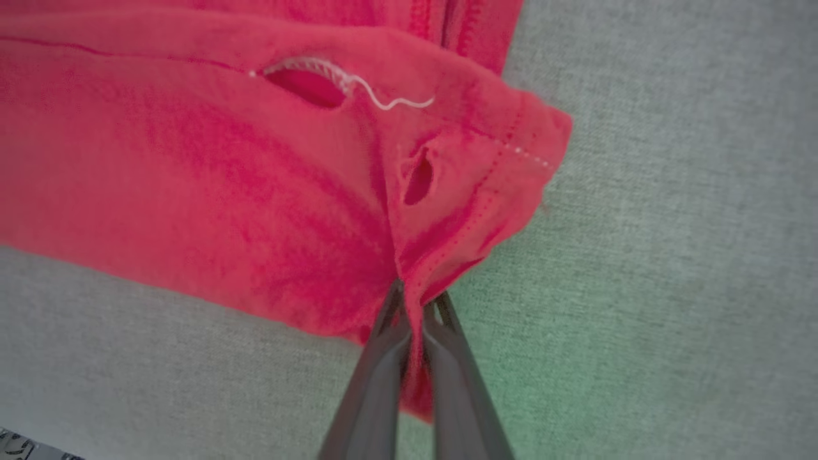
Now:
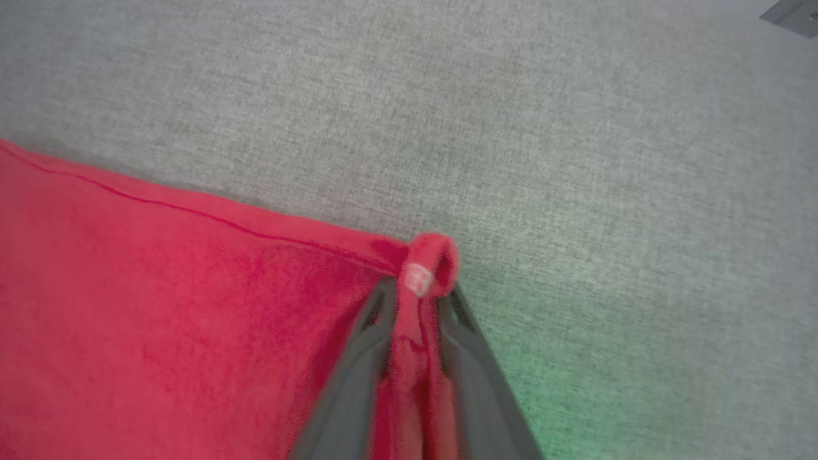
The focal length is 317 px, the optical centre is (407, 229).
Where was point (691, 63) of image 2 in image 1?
out of view
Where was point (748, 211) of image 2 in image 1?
out of view
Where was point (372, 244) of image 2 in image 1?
moved
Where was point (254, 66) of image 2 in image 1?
out of view
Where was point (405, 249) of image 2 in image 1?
moved
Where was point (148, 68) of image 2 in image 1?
out of view
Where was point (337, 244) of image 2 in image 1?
moved
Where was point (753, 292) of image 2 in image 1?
out of view
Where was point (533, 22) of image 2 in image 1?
out of view
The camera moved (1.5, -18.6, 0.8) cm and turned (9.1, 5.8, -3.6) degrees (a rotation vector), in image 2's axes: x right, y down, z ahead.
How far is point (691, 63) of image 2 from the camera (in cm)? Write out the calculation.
Same point in image 1: out of view, so can't triangulate
Estimated depth ≈ 13.7 cm
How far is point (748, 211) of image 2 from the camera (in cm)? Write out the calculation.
Same point in image 1: out of view, so can't triangulate
Estimated depth ≈ 12.4 cm
